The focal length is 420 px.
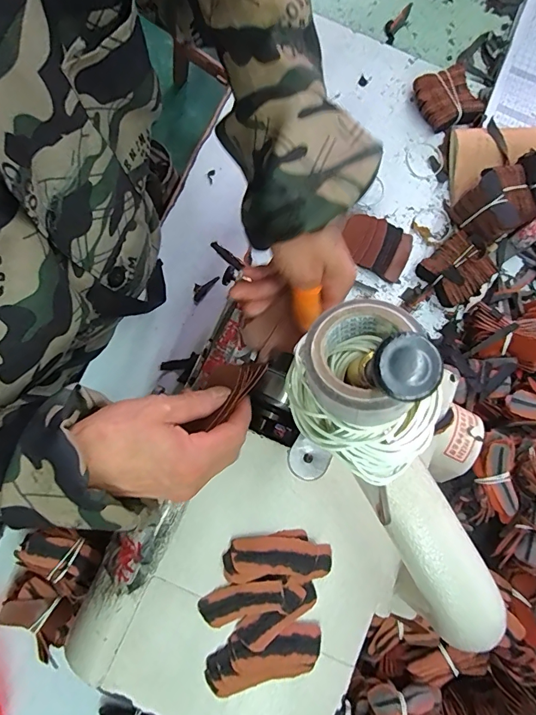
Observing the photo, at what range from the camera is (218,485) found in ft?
1.134

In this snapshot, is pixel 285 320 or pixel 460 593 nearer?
pixel 460 593

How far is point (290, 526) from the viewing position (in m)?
0.346

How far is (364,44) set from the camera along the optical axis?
561 mm

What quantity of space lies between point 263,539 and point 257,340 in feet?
0.531

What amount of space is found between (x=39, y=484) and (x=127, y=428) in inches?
2.15

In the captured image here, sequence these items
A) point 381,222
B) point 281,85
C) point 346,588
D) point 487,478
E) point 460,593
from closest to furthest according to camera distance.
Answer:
point 460,593 < point 281,85 < point 346,588 < point 487,478 < point 381,222

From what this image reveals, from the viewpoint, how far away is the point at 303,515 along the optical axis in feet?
1.141

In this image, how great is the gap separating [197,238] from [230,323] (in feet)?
0.660

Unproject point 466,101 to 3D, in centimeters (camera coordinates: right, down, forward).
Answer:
(25.8, -33.4, 52.5)

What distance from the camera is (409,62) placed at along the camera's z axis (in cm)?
55.3

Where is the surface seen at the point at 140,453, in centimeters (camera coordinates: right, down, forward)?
(-7.8, 5.8, 25.8)

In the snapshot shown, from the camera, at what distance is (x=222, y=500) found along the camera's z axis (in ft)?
1.131

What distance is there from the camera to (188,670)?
1.093 ft

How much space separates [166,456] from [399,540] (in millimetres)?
146

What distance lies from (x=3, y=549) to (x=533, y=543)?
1.799 ft

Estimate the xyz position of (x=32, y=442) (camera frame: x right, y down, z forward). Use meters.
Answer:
(-0.134, 0.048, 0.241)

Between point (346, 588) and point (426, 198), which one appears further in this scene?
point (426, 198)

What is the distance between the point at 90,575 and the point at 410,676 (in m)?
0.317

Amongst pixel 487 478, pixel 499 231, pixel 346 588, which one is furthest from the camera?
pixel 499 231

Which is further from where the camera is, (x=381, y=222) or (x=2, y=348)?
(x=381, y=222)

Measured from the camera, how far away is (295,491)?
35.0 cm

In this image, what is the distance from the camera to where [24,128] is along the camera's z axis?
22.6 centimetres
